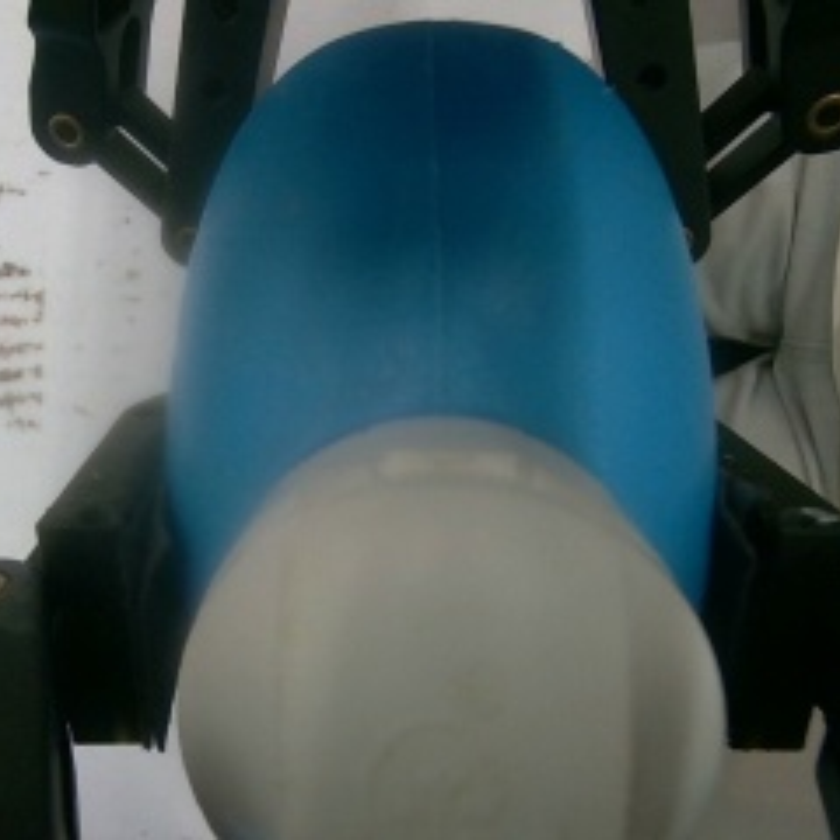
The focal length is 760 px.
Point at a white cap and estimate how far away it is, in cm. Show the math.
Position in the image: (453, 687)
Endpoints: (194, 630), (701, 630)
Size in the image = 701 − 194 = 507 px
Physical size ≈ 4.1 cm
Depth = focal length × physical size ÷ size in the image = 760 × 4.1 ÷ 507 = 6.1 cm
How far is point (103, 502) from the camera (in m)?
0.078
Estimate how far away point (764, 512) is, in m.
0.077
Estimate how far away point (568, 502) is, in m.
0.061
